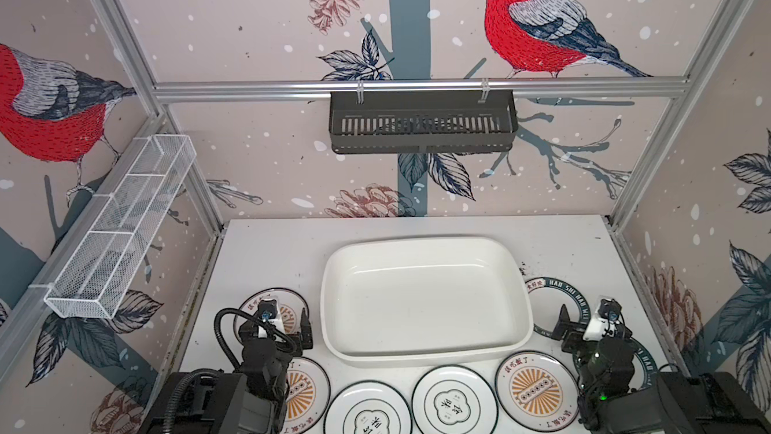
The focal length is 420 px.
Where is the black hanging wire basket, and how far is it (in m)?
(360, 122), 0.954 m
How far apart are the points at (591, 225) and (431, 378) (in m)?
0.687
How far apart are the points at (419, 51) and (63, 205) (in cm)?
75.2
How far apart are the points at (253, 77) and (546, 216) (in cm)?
87.9
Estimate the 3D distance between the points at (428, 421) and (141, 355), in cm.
64.7
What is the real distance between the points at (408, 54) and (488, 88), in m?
0.191
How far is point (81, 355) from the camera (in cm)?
76.4
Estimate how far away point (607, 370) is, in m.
0.698
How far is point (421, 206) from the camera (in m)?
1.238
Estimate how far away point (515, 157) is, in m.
1.119
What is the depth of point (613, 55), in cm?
91.6
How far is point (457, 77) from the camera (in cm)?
96.0
